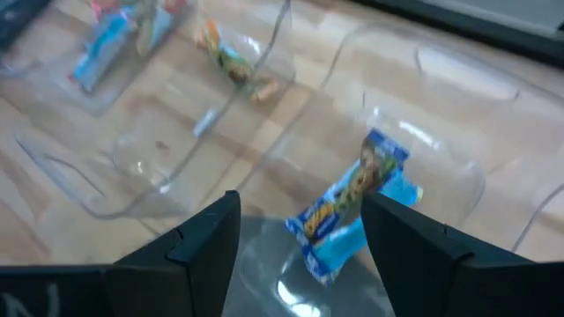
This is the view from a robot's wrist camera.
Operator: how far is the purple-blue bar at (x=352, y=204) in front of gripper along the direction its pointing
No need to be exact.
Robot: 135 millimetres.
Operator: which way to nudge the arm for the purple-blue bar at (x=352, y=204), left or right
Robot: Right.
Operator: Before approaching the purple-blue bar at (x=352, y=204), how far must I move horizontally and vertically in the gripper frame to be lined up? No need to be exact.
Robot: Right: 54 millimetres and down: 77 millimetres.
